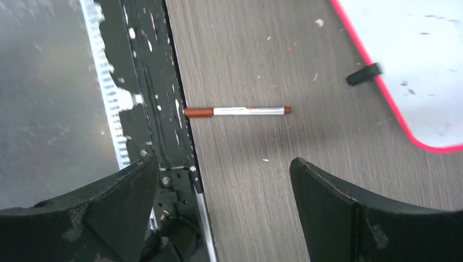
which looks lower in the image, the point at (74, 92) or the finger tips The finger tips.
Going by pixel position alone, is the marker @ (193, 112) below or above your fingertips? Above.
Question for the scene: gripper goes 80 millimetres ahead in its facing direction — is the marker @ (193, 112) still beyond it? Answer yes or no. Yes.
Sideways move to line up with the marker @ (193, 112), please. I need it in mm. Left by 45 millimetres.
